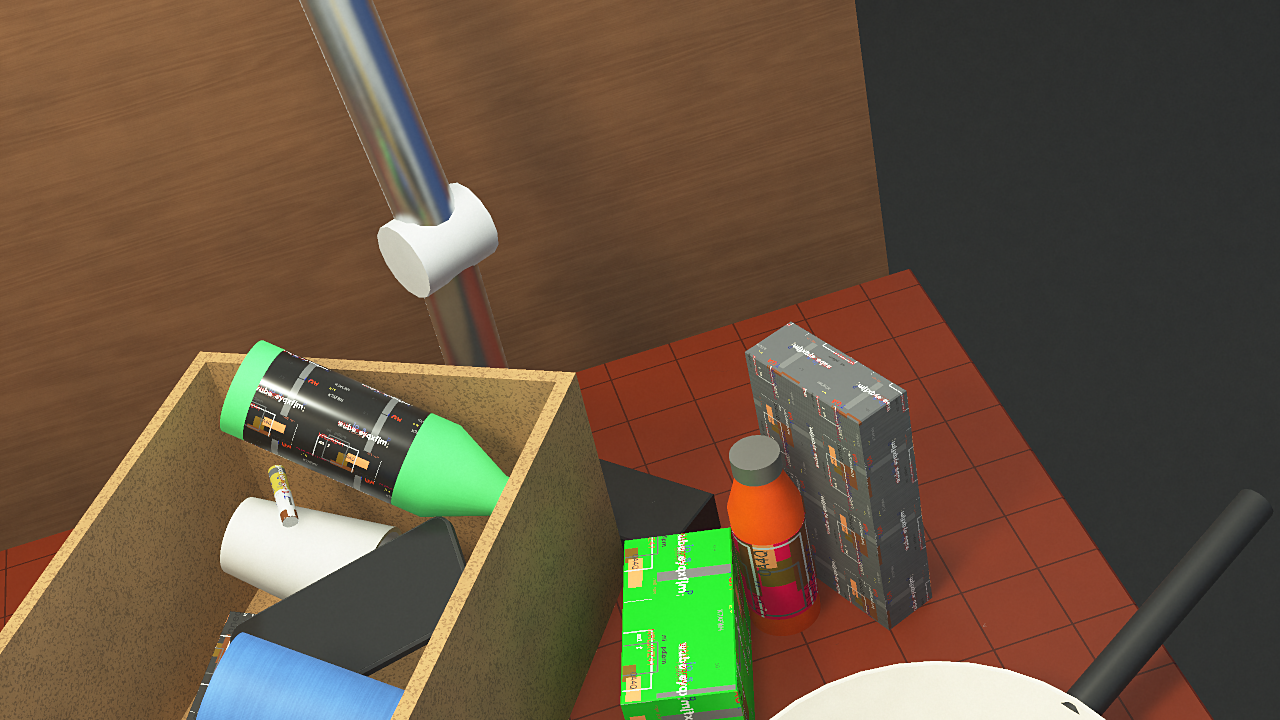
Prompt: The bottle at pixel [771, 539] is how far from the camera?
Response: Somewhere near 110.1 centimetres.

Prompt: From the camera's viewpoint, is the box at pixel [846, 469] closer in than the point at [809, 295]? (Y/N)
Response: Y.

Prompt: Checking: how far is the phone at pixel [370, 603] from my camera right now?
Response: The camera is 109.8 centimetres from the phone at pixel [370, 603].

Prompt: Can you tell how far the point at [270, 682] is from the camera?
Response: About 97.5 centimetres.

